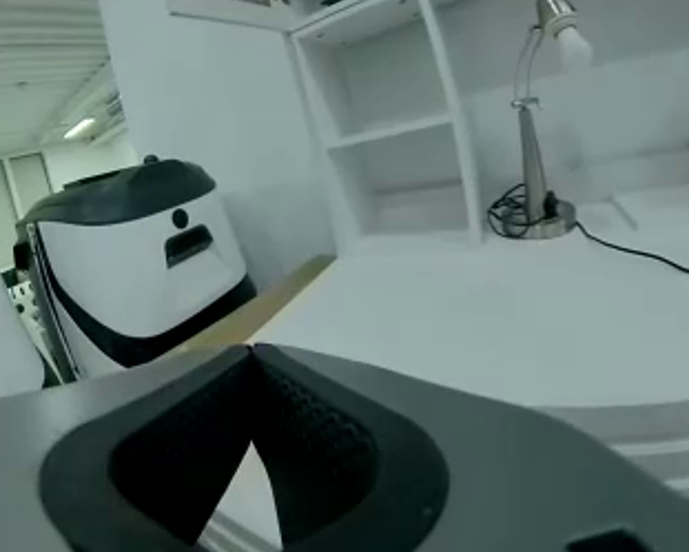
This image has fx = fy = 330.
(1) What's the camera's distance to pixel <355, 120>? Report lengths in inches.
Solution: Roughly 30.9 inches
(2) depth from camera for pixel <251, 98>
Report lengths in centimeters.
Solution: Roughly 92.2 centimeters
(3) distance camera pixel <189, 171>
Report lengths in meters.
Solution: Roughly 0.818 meters
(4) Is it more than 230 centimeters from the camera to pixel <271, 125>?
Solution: No
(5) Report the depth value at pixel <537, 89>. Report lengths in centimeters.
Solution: Roughly 64.1 centimeters
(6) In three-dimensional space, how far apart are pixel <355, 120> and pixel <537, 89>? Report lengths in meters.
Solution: Roughly 0.426 meters
